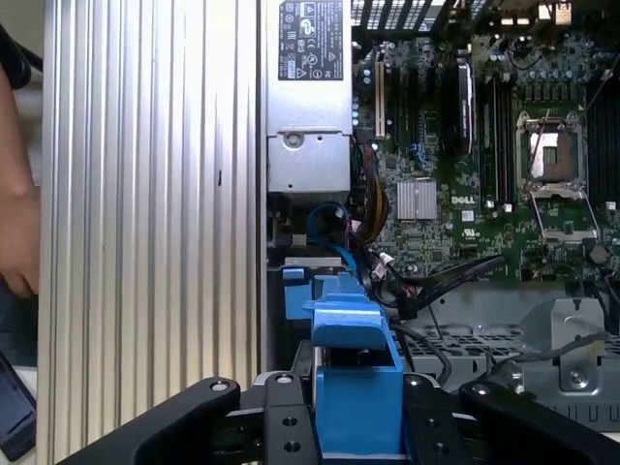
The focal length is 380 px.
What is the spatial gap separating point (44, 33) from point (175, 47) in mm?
167

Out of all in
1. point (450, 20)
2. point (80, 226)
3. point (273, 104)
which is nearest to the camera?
point (273, 104)

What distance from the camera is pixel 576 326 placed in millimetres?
347

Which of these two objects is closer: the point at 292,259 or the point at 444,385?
the point at 292,259

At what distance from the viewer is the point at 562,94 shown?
1.409ft

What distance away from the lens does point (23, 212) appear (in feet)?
1.605

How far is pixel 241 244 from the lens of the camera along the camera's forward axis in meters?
0.456

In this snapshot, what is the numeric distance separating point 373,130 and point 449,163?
3.69 inches

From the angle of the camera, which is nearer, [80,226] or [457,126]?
[457,126]

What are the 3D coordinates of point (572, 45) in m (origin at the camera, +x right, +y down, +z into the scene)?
(0.301, -0.220, 0.435)

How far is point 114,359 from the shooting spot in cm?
44.9

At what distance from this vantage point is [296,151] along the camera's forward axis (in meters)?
0.291

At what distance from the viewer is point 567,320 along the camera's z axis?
34.7 cm

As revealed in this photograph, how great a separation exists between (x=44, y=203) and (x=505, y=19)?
0.572 m

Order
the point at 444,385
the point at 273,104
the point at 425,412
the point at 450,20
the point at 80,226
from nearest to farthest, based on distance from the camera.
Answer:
1. the point at 425,412
2. the point at 273,104
3. the point at 444,385
4. the point at 450,20
5. the point at 80,226

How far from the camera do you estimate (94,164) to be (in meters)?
0.458

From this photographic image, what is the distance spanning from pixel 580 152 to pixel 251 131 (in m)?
0.381

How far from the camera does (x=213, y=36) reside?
468mm

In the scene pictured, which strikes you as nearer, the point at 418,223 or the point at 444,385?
the point at 444,385

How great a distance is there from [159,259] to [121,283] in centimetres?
5.4

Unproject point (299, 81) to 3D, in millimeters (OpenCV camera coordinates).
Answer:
(-8, -118, 291)

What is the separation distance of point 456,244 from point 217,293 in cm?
28.3

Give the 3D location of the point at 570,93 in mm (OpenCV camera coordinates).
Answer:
(295, -163, 430)
